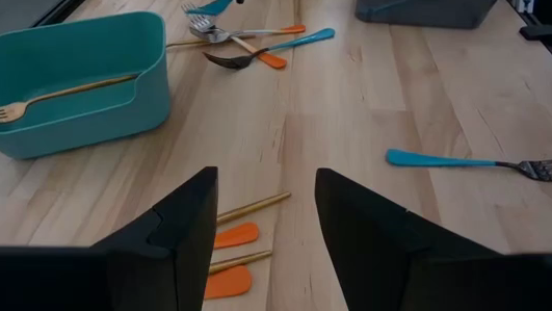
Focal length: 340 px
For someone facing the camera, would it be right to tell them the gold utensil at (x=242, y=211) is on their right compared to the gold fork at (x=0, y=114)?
no

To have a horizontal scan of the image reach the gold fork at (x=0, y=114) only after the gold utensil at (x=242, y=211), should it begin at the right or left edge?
right

